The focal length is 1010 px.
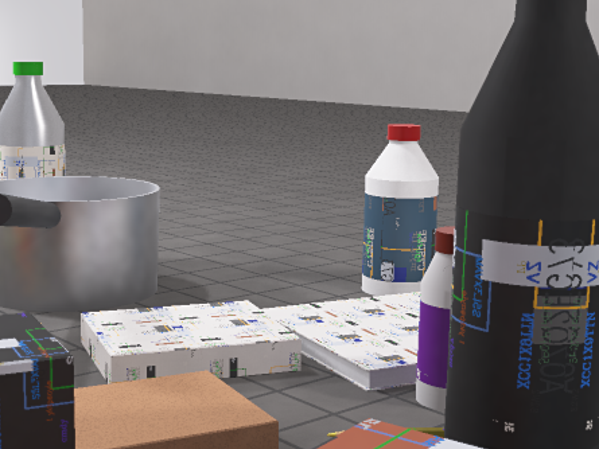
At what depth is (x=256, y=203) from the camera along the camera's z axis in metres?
1.467

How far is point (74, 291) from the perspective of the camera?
847 mm

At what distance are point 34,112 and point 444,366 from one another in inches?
21.56

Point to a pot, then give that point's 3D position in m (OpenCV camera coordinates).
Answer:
[69, 245], at (-0.193, 0.017, 0.838)

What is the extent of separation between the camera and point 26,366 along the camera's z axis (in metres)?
0.332

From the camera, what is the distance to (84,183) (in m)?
0.994

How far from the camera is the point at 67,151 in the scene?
7.009ft

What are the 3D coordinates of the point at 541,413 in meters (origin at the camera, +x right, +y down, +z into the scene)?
(0.111, 0.087, 0.466)

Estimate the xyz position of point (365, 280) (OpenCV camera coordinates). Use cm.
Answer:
(6.1, 5.2, 94.4)

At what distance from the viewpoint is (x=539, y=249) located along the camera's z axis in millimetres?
453

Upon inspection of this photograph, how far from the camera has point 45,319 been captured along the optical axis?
2.706 feet

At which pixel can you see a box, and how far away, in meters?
[189,342], 0.688 meters

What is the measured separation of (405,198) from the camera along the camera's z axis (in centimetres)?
90.9
